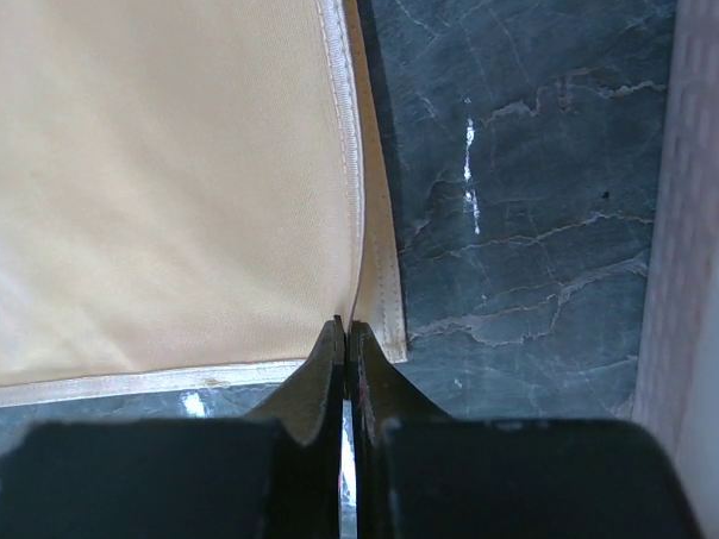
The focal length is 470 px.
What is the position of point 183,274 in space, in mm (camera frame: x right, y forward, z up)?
(-64, 168, -2)

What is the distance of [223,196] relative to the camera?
15.2cm

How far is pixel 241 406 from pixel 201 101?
0.402ft

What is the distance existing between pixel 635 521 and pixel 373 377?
68 mm

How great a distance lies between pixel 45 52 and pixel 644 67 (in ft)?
0.561

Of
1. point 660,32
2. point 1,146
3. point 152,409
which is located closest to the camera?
point 660,32

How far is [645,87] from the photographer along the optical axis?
0.125 metres

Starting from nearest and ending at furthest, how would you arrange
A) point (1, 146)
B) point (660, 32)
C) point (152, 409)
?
1. point (660, 32)
2. point (1, 146)
3. point (152, 409)

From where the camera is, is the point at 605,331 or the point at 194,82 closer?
the point at 194,82

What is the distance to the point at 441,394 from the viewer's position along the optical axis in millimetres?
182

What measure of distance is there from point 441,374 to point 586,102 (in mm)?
104

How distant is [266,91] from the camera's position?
0.135 m

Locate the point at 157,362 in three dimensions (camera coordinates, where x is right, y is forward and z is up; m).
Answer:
(-0.082, 0.188, -0.038)

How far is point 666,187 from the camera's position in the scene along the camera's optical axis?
137mm

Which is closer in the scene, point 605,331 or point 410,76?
point 410,76

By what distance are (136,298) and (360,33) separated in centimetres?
12.3

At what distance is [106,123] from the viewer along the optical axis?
0.145 meters

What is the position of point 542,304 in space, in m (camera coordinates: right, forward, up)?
(0.063, 0.160, -0.012)

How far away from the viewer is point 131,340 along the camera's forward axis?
18.5cm

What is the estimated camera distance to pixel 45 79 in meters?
0.140

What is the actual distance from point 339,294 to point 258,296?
2.9cm

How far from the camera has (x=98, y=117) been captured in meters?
0.144
